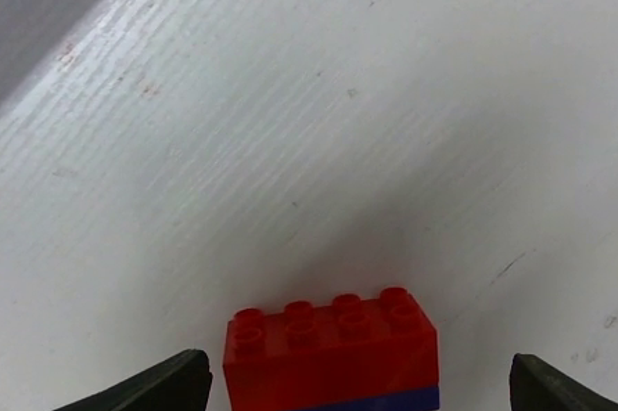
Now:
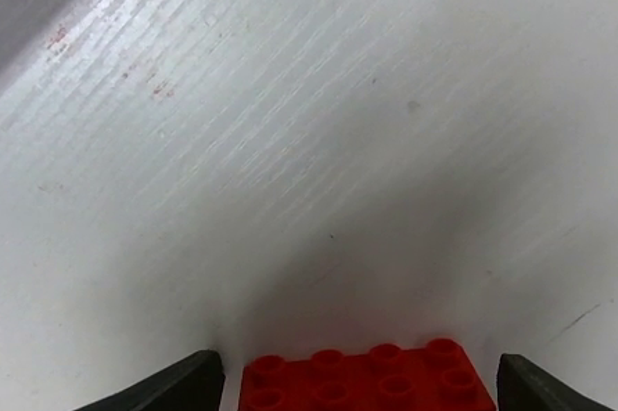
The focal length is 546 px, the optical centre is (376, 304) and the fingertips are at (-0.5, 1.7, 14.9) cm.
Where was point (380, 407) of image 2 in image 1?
[341, 336]
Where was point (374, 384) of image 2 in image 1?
[336, 319]
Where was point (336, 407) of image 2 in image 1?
[304, 336]
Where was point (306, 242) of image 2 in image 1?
[274, 210]
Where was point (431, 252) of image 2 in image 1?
[378, 214]
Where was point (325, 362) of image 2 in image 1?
[295, 309]
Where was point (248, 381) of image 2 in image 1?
[232, 331]
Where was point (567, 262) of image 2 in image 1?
[493, 217]
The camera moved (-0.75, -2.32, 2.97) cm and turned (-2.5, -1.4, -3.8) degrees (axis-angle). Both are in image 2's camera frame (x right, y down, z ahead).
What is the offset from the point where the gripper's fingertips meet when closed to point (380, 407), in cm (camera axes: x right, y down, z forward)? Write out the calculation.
In image 1: (341, 336)
Lens distortion: small
With the camera's turn undone = (341, 336) rotated by (2.5, 1.4, 3.8) degrees = (353, 310)
Disparity in y = 310 - 407 = -97 px
Pixels from centre = 310 - 304 = 6 px
Depth = (focal length * move down - pixels from centre * move ahead) / disparity = (546 * (-2.32) - 6 * 2.97) / (-97) = (-1266.72 - 17.82) / (-97) = -1284.54 / (-97) = 13.2 cm
Right of the camera = (x - centre x) * depth / focal length = (380 - 376) * 13.2 / 546 = 0.1 cm
Down from the camera = (y - centre y) * depth / focal length = (407 - 304) * 13.2 / 546 = 2.5 cm
From the fingertips = (right, down, depth) - fingertips = (0.1, 2.5, 13.2) - (-0.5, 1.7, 14.9) = (0.6, 0.8, -1.7) cm
Between the fingers? yes
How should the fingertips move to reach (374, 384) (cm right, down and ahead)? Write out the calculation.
In image 1: (336, 319)
Lens distortion: small
With the camera's turn undone = (336, 319) rotated by (2.5, 1.4, 3.8) degrees = (349, 293)
Disparity in y = 293 - 384 = -91 px
Pixels from centre = 293 - 304 = -11 px
Depth = (focal length * move down - pixels from centre * move ahead) / disparity = (546 * (-2.32) - (-11) * 2.97) / (-91) = (-1266.72 - (-32.67)) / (-91) = -1234.05 / (-91) = 13.6 cm
Right of the camera = (x - centre x) * depth / focal length = (374 - 376) * 13.6 / 546 = 0.0 cm
Down from the camera = (y - centre y) * depth / focal length = (384 - 304) * 13.6 / 546 = 2.0 cm
From the fingertips = (right, down, depth) - fingertips = (0.0, 2.0, 13.6) - (-0.5, 1.7, 14.9) = (0.5, 0.3, -1.3) cm
Between the fingers? yes
